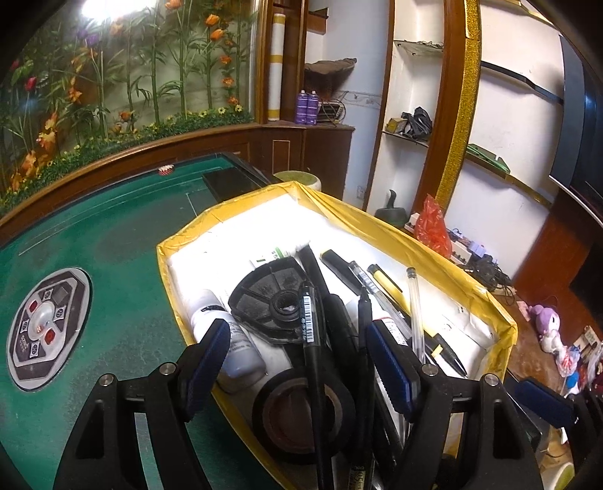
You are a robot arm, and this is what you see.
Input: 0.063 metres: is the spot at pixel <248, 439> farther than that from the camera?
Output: yes
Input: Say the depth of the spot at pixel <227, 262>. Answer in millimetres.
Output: about 227 millimetres
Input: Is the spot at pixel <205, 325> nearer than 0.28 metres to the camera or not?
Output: yes
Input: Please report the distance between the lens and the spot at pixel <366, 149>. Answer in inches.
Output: about 53.0 inches
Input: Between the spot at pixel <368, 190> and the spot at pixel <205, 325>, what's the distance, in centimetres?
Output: about 122.2 centimetres
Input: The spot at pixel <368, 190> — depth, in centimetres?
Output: about 119.6 centimetres
